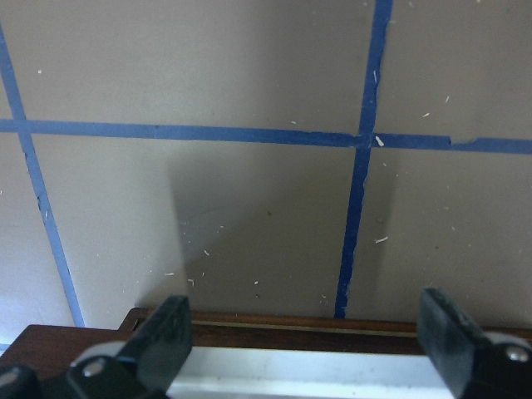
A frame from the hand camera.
<question>What is the fingertip distance to the handle at (292,369) in mm? Answer in JSON.</question>
<answer>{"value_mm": 30}</answer>
